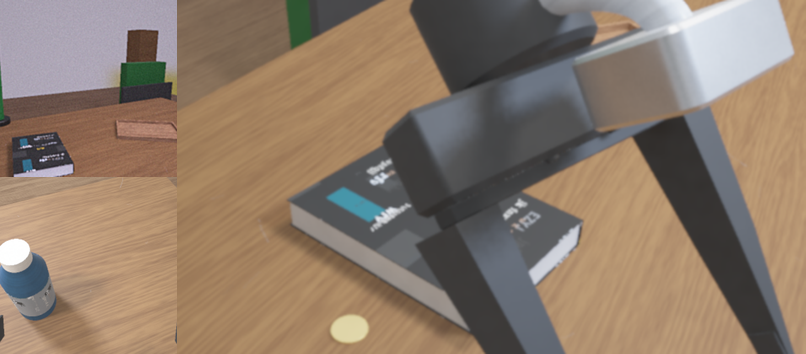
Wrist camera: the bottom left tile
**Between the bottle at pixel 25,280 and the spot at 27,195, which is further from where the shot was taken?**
the spot at 27,195

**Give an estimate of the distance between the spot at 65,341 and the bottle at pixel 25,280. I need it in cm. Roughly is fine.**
roughly 10 centimeters

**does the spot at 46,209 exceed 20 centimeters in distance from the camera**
yes

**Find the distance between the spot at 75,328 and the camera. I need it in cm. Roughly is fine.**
roughly 28 centimeters

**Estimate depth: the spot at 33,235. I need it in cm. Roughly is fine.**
roughly 36 centimeters

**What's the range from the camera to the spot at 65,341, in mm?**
roughly 268 millimeters

